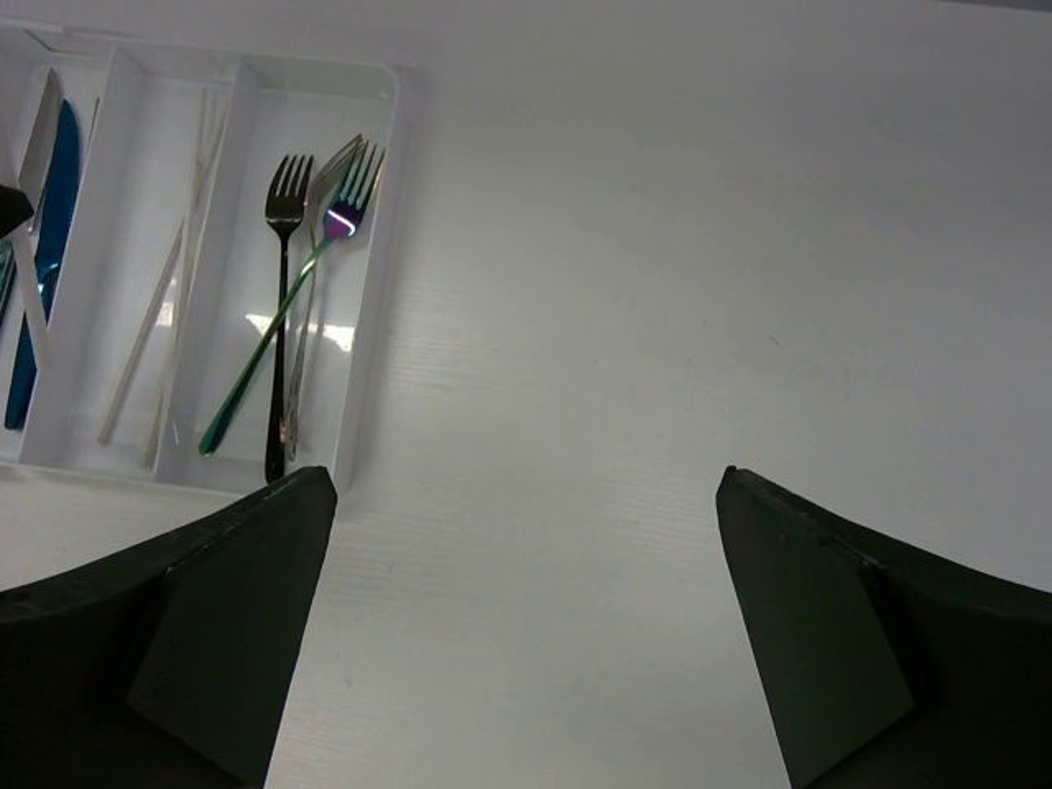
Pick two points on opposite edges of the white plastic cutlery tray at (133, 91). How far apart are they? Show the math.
Actual size: about 26.8 cm
Edges: (158, 480), (206, 51)
Size in pixels = sqrt((206 - 158)^2 + (480 - 51)^2) = 432 px
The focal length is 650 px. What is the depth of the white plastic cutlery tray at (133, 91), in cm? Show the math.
Depth = focal length * actual size / size in pixels = 650 * 26.8 / 432 = 40.3 cm
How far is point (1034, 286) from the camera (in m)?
0.39
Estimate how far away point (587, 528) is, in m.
0.38
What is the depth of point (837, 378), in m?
0.39
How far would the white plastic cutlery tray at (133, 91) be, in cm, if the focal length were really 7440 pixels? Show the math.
Depth = focal length * actual size / size in pixels = 7440 * 26.8 / 432 = 461.6 cm
